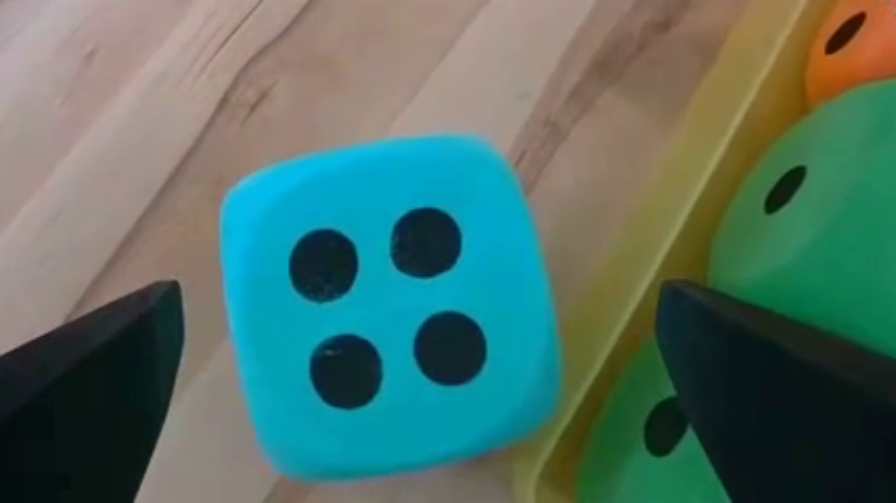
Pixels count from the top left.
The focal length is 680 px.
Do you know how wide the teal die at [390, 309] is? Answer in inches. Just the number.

3.0

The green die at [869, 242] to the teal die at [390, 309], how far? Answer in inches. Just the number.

4.7

